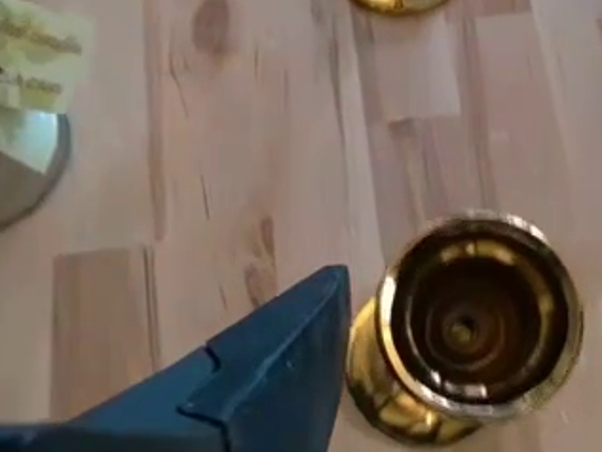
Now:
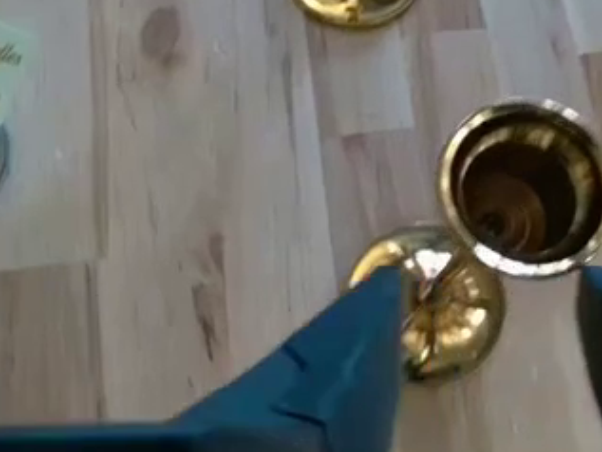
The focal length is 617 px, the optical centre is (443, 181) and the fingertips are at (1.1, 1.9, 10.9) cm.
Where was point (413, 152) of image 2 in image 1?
[459, 138]
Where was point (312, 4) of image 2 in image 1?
out of view
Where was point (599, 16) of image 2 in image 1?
out of view
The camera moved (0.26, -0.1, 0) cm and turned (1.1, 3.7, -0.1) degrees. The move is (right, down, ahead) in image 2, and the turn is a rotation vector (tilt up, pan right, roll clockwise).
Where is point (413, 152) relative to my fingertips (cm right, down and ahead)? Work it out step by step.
In image 1: (459, 138)
Lens distortion: small
With the camera's turn undone = (459, 138) rotated by (-1.1, -3.7, 0.1) degrees = (419, 150)
Disparity in x = 419 - 413 = 6 px, too small to triangulate
Depth by eye ≈ 27.9 cm
Right of the camera = (x - centre x) × depth / focal length = (413 - 443) × 27.9 / 617 = -1.4 cm
Down from the camera = (y - centre y) × depth / focal length = (152 - 181) × 27.9 / 617 = -1.3 cm
Offset = (right, down, depth) - fingertips = (-1.4, -1.3, 27.9) - (1.1, 1.9, 10.9) = (-2.5, -3.2, 17.0) cm
Between the fingers? no
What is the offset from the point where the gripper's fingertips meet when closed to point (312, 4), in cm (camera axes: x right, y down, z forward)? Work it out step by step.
In image 1: out of view, so can't triangulate
Depth by eye ≈ 28.7 cm
Right of the camera = (x - centre x) × depth / focal length = (312 - 443) × 28.7 / 617 = -6.1 cm
Down from the camera = (y - centre y) × depth / focal length = (4 - 181) × 28.7 / 617 = -8.2 cm
Offset = (right, down, depth) - fingertips = (-6.1, -8.2, 28.7) - (1.1, 1.9, 10.9) = (-7.2, -10.1, 17.8) cm
Between the fingers? no
